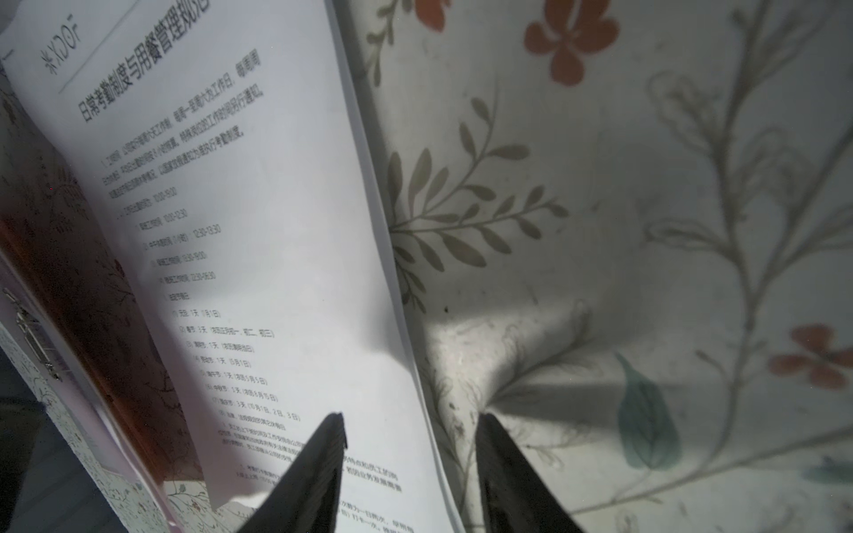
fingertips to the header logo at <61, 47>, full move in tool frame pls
Move the gripper 160 mm left, 108 mm up and 106 mm forward.
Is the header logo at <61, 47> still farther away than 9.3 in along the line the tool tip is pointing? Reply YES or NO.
NO
